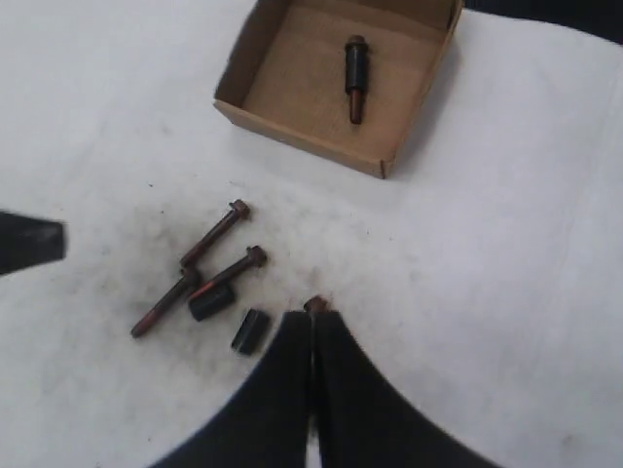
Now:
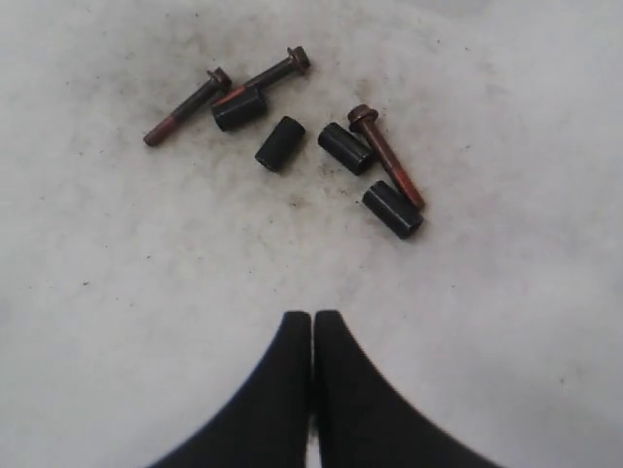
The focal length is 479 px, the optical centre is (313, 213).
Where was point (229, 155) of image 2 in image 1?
[207, 341]
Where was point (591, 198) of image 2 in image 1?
[494, 364]
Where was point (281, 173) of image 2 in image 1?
[253, 355]
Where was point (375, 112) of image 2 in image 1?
[326, 301]
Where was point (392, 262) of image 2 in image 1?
hidden
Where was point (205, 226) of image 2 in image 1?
[195, 409]
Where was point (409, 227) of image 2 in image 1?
hidden
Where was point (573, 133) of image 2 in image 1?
[475, 309]
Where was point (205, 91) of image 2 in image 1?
[180, 286]
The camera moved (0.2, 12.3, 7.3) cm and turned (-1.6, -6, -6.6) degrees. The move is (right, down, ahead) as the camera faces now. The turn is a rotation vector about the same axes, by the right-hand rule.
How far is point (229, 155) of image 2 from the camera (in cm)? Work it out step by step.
In image 1: (207, 341)
Lens distortion: small
With the camera's turn undone = (207, 341) rotated by (1.6, 6, 6.6) degrees = (246, 315)
Shift in y = 315 − 155 = 160 px
Pixels from centre = 315 − 213 = 102 px
Depth = (focal length × move down − pixels from centre × move ahead) ÷ shift = (479 × 12.3 − 102 × 7.3) ÷ 160 = (5891.7 − 744.6) ÷ 160 = 5147.1 ÷ 160 = 32.2 cm
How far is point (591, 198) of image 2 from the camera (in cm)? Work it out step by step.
In image 1: (494, 364)
Lens distortion: small
With the camera's turn undone = (494, 364) rotated by (1.6, 6, 6.6) degrees = (533, 379)
Shift in y = 379 − 198 = 181 px
Pixels from centre = 379 − 213 = 166 px
Depth = (focal length × move down − pixels from centre × move ahead) ÷ shift = (479 × 12.3 − 166 × 7.3) ÷ 181 = (5891.7 − 1211.8) ÷ 181 = 4679.9 ÷ 181 = 25.9 cm
